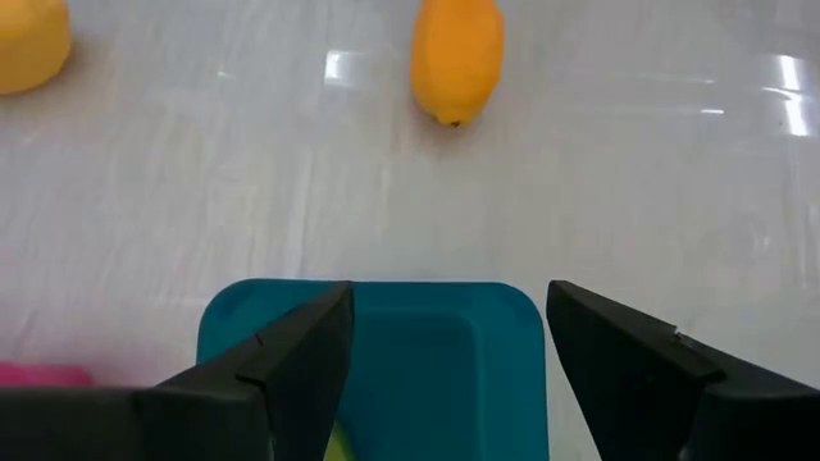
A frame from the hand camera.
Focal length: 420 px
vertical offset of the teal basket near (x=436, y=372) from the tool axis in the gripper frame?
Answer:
Go 3.3 inches down.
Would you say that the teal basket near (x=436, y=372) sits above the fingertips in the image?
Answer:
No.
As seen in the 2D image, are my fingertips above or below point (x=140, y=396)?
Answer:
In the 2D image, the fingertips are above point (x=140, y=396).
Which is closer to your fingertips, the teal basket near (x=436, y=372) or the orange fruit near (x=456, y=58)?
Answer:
Looks like the teal basket.
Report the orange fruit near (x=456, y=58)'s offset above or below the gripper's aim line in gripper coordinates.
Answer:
The gripper should go 2.6 inches up.
